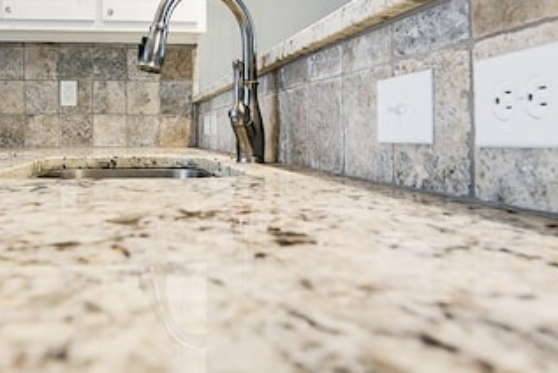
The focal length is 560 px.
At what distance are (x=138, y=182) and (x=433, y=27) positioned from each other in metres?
0.39

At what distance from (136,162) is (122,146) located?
927mm

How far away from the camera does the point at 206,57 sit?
7.42ft

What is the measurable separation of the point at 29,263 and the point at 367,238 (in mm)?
205

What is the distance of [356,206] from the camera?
51cm

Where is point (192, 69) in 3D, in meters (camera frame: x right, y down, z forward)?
(-0.37, -0.50, 2.32)

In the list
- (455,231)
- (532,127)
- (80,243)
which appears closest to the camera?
(80,243)

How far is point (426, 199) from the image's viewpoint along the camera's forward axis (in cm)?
57

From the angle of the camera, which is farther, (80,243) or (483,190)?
(483,190)

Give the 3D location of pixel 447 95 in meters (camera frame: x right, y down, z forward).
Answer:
(0.17, -0.09, 0.60)

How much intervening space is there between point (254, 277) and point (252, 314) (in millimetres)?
51

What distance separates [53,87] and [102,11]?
1.44 feet

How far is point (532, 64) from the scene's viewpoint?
49 centimetres

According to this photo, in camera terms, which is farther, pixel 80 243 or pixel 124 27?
pixel 124 27

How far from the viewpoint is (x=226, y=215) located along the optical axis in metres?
0.45

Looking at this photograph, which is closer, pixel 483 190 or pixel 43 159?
pixel 483 190

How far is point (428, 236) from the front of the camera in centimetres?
38

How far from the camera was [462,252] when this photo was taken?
1.11 feet

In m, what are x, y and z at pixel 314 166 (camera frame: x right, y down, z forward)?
(0.05, -0.04, 0.96)

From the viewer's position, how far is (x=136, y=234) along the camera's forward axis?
35 cm

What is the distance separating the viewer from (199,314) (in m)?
0.21

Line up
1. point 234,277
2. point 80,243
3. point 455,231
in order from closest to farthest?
point 234,277 < point 80,243 < point 455,231

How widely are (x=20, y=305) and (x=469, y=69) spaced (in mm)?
483
